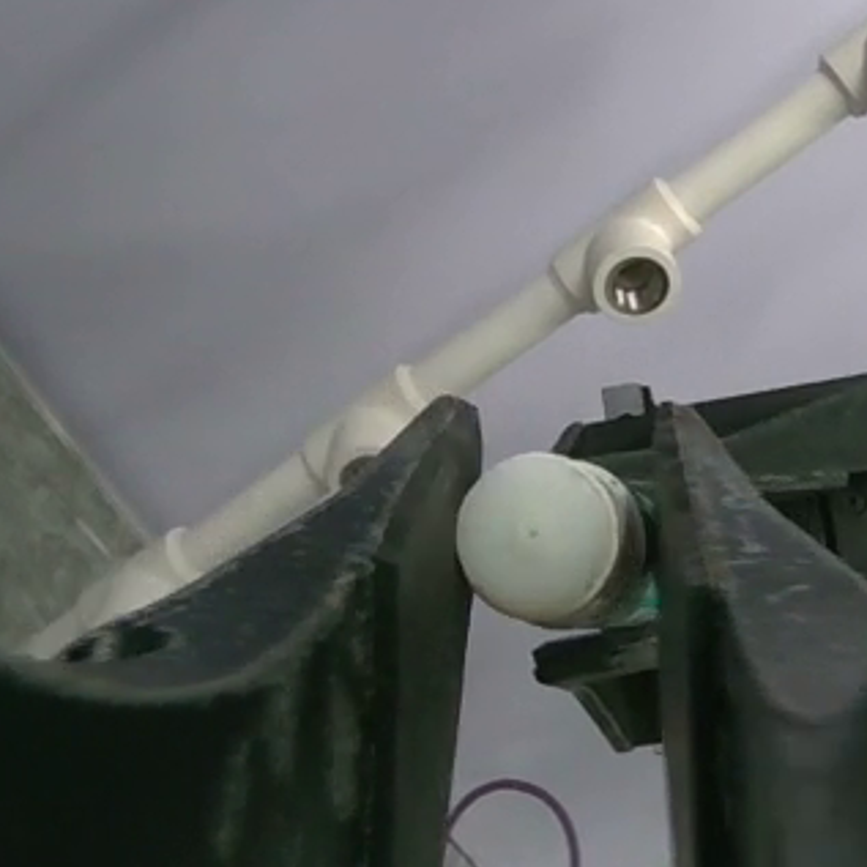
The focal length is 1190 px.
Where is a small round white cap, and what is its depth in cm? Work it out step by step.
Pixel: (548, 523)
Edge pixels: (527, 619), (568, 457)
Apparent span = sqrt((568 - 527)**2 + (619 - 457)**2) = 167 px
Actual span ~ 1.7 cm
Depth = focal length * actual span / apparent span = 1190 * 1.7 / 167 = 12.1 cm
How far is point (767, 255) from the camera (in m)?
0.844
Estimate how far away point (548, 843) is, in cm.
91.2
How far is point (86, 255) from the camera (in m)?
0.890
